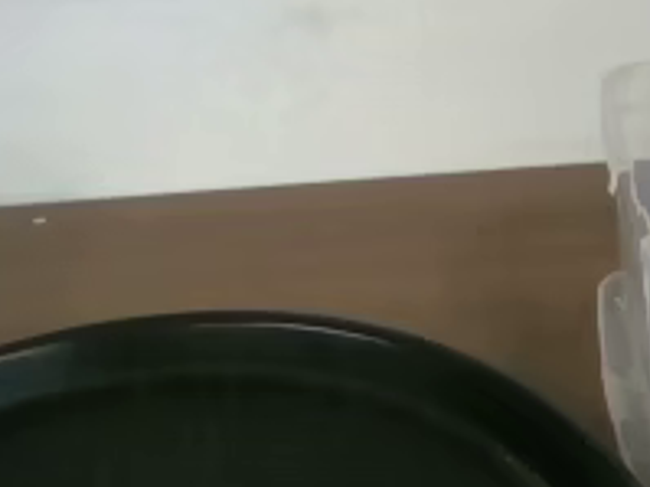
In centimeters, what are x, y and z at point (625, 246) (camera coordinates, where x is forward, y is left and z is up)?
(33.4, -9.6, -0.1)

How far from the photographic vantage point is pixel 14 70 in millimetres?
624

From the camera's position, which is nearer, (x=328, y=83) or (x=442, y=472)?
(x=442, y=472)

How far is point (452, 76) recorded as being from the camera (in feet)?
1.968

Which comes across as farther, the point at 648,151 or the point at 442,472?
the point at 648,151

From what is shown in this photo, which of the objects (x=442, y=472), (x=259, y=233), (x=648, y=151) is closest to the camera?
(x=442, y=472)

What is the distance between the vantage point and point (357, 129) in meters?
0.620

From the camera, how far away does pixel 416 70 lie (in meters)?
0.600

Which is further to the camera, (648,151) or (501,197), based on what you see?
(501,197)

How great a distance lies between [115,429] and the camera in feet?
1.393

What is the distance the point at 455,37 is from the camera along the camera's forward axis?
590 mm

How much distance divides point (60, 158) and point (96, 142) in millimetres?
26

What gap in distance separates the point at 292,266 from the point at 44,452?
0.174m

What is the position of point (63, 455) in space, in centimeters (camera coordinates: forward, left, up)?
(41.3, 10.1, -8.3)

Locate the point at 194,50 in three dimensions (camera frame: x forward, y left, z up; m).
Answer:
(0.608, 0.073, 0.108)

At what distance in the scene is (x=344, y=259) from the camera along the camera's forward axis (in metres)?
0.546

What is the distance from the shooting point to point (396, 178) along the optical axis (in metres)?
0.629

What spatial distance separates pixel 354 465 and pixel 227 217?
9.97 inches

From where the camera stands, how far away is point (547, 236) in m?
0.540

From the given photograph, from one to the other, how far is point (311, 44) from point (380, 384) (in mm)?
246

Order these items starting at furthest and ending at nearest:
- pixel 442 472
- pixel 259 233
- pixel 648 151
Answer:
pixel 259 233, pixel 648 151, pixel 442 472

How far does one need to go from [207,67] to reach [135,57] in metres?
0.041

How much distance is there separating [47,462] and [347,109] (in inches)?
11.31
